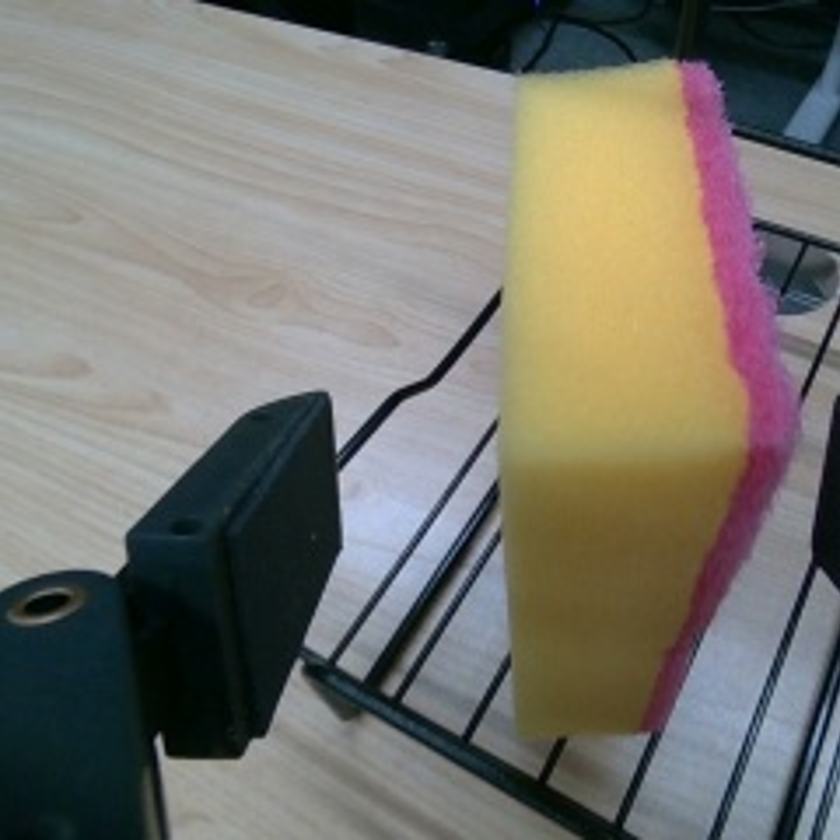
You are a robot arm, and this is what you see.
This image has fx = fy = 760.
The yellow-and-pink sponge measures 0.030 meters across.
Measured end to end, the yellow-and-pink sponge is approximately 0.115 meters.
